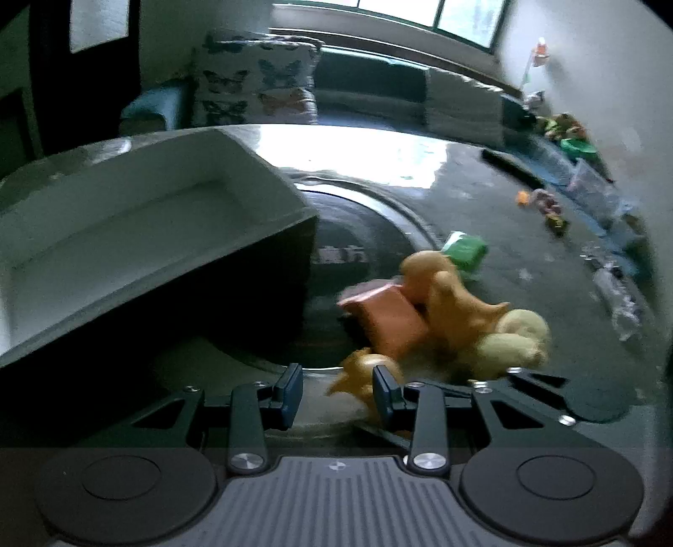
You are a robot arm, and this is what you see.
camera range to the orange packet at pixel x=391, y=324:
23 cm
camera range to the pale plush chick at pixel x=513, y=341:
20 cm
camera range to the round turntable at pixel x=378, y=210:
36 cm
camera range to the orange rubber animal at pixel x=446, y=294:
23 cm
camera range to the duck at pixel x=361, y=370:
18 cm
